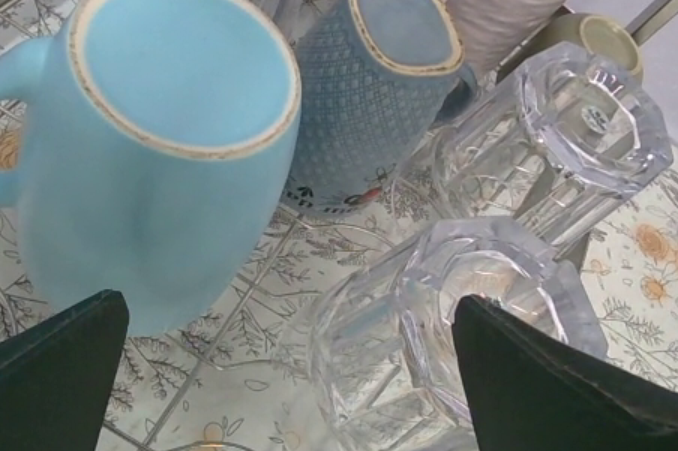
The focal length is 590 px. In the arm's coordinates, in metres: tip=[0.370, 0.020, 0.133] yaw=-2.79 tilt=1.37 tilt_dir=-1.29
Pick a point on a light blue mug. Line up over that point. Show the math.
Light blue mug: at (159, 137)
Where the gripper would land: (184, 405)
Gap right in the picture: about -0.038 m
Gap up in the picture: about 0.027 m
Picture right, in the arm's axes = (cos(yaw), sin(yaw)) = (cos(-2.79), sin(-2.79)) = (-0.939, -0.344)
Picture up, in the arm's axes = (-sin(yaw), cos(yaw)) = (0.344, -0.939)
Move = gap right * picture right + gap up * picture up = -0.038 * (-0.939, -0.344) + 0.027 * (0.344, -0.939) = (0.045, -0.012) m
Goal = tip + move = (0.370, 0.020) + (0.045, -0.012) = (0.415, 0.008) m
Length of the move = sqrt(0.045^2 + (-0.012)^2) = 0.047 m
Lined up before moving (within 0.02 m)? 0.047 >= 0.02, so no
